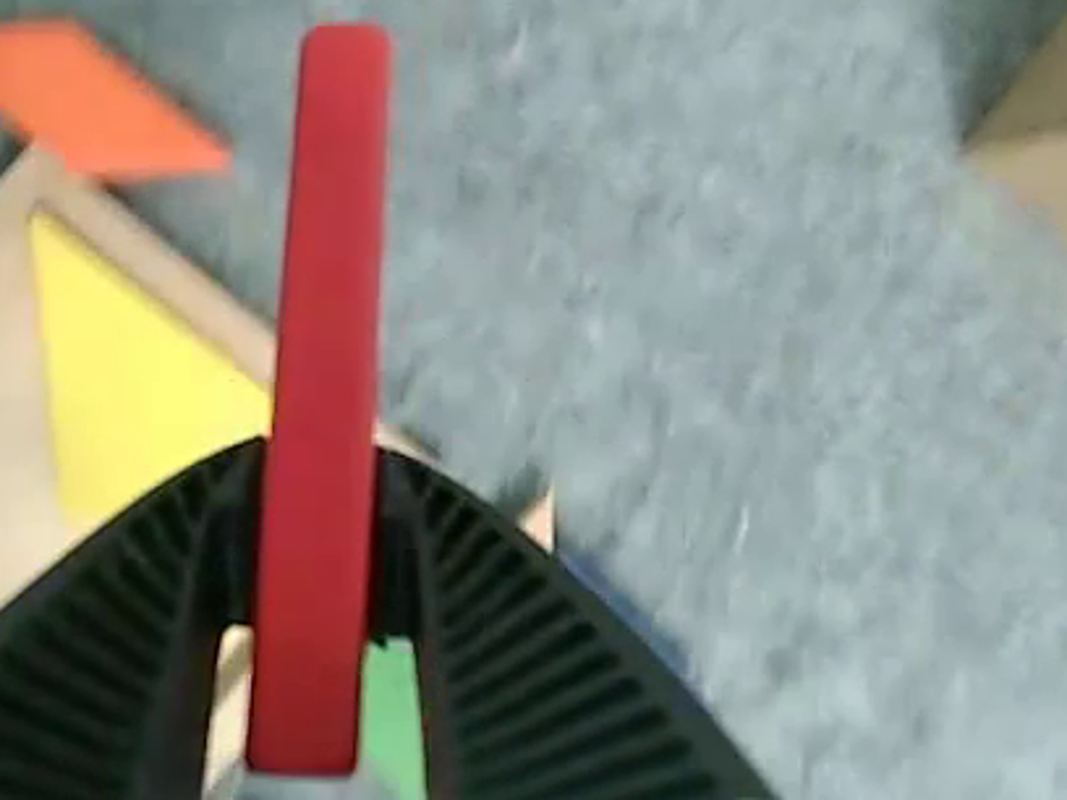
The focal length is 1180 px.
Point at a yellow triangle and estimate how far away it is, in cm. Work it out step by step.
Location: (145, 398)
Endpoints: (44, 373), (221, 354)
Apparent size = √((221 - 44)² + (373 - 354)²) = 178 px
Actual size ≈ 3.8 cm
Depth = focal length × actual size / apparent size = 1180 × 3.8 / 178 = 25.2 cm
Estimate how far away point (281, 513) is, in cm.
11.0
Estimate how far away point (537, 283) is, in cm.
27.8
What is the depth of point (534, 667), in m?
0.09
